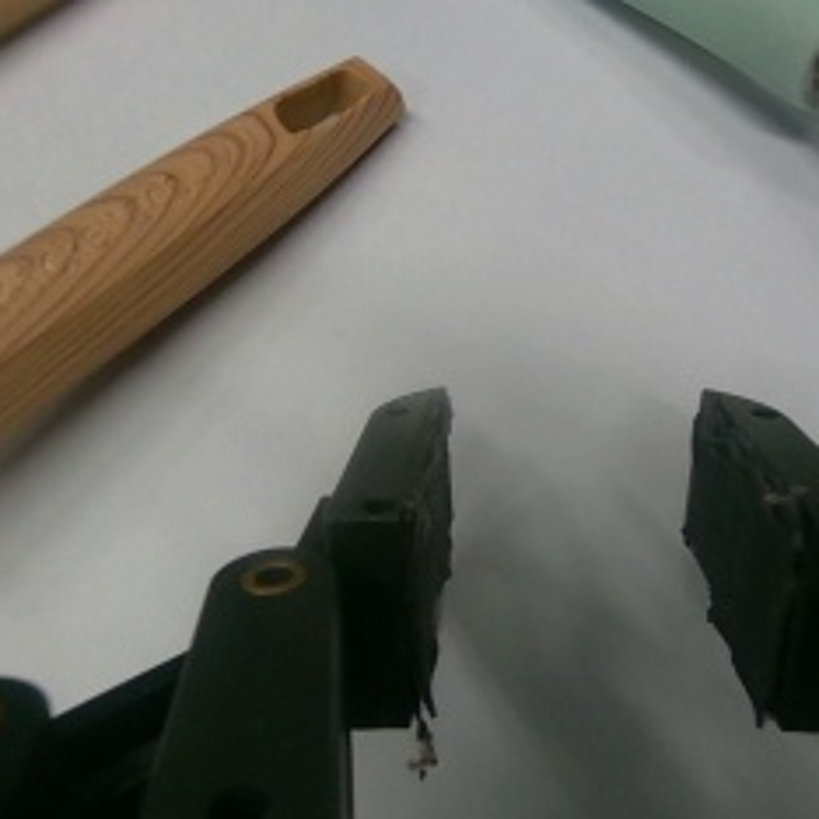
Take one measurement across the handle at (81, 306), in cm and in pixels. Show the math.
Actual size ~ 2.1 cm
Edge pixels: (33, 235), (113, 354)
Size in the image = sqrt((113 - 33)**2 + (354 - 235)**2) = 143 px
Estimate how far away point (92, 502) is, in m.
0.121
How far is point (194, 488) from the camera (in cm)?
12.2
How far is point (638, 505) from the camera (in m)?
0.119
